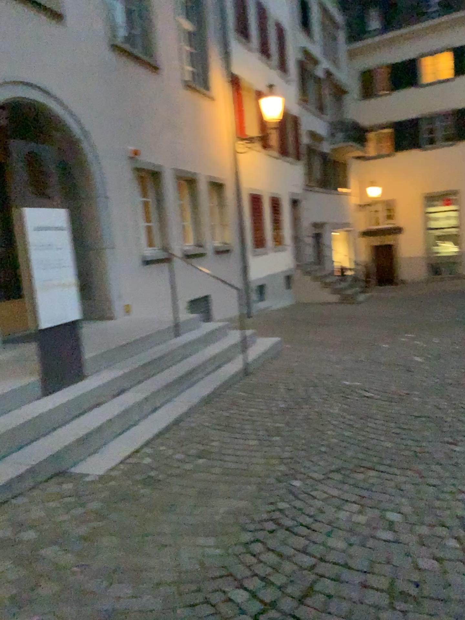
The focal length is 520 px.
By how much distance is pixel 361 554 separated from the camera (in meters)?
2.41

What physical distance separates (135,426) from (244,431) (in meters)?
0.88

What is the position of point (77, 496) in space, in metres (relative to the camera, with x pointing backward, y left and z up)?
(-3.06, 0.91, -1.14)

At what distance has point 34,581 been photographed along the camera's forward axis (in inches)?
87.4

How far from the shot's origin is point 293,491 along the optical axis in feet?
10.1

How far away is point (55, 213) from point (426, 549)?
3.58 metres

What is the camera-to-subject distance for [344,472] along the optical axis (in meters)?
3.32

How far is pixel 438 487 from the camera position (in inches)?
122

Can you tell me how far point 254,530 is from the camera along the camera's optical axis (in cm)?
264

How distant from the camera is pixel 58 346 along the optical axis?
4.23m

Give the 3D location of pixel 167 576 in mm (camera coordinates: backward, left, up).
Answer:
(-2275, 284, -1205)

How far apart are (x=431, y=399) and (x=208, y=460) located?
2.31 meters

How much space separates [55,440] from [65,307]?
1.14 metres

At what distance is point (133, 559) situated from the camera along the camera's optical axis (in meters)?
2.40

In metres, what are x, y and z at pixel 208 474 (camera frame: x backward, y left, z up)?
(-3.34, 0.15, -1.11)

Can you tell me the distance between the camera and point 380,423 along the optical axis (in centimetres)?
419

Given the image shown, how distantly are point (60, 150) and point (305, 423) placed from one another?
312 centimetres

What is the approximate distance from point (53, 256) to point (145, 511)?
228 centimetres
